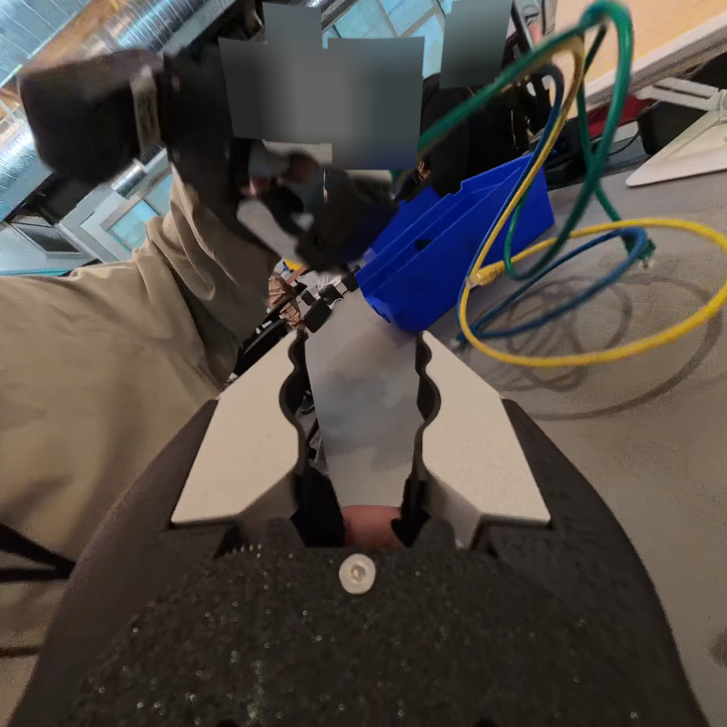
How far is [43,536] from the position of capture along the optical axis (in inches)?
8.80

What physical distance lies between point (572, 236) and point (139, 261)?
54.1 cm

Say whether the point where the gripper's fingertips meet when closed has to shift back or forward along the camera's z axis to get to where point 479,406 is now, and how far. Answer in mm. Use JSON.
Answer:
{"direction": "back", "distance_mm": 63}

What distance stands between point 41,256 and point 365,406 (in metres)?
4.88

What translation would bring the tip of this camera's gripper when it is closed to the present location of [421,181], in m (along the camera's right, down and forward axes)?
(0.255, -0.786, 1.188)

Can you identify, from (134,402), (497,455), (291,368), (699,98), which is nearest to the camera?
(497,455)

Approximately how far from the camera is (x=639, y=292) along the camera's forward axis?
0.27 meters

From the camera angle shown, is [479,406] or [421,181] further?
[421,181]

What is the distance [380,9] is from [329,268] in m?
6.49

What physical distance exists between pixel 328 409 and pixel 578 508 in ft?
1.45

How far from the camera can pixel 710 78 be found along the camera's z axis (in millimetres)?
389

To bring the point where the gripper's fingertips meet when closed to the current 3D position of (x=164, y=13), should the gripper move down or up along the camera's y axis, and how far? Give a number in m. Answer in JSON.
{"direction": "up", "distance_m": 2.745}

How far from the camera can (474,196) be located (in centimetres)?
58.9

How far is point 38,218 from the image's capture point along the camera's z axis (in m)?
3.81

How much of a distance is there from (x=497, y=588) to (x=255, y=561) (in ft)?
0.13

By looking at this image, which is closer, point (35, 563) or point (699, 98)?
point (35, 563)

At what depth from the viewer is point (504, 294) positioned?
407mm

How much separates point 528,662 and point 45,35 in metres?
3.65

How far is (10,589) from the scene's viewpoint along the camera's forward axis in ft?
0.66

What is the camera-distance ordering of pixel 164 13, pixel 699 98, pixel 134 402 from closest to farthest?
pixel 134 402 → pixel 699 98 → pixel 164 13

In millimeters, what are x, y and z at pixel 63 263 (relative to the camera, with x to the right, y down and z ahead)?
(-3637, -1215, 3702)

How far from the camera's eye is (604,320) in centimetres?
27.1

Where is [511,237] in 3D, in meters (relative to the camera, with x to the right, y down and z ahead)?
(0.139, -0.119, 0.287)

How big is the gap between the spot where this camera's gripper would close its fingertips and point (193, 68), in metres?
0.18

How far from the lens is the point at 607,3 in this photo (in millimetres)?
143

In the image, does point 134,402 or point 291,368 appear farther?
point 134,402

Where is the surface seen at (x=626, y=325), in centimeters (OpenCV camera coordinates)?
(21.8, -3.1, 25.3)
